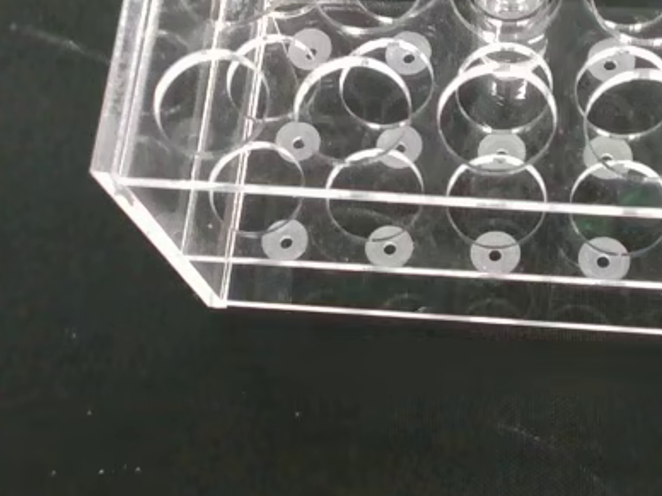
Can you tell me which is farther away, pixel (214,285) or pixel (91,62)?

pixel (91,62)

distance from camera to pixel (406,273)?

~22.8 centimeters

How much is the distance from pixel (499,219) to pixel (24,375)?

~11.3 centimeters

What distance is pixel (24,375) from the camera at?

~24.1 centimeters

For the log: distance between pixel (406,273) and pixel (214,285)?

~4.2 centimeters

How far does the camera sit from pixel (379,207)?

~23.8 centimeters

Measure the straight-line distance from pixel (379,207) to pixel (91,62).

~8.6 centimeters

